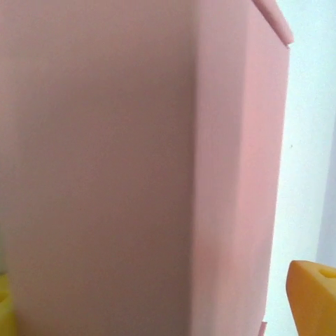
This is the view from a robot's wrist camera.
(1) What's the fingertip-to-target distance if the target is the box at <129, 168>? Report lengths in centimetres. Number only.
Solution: 5.7
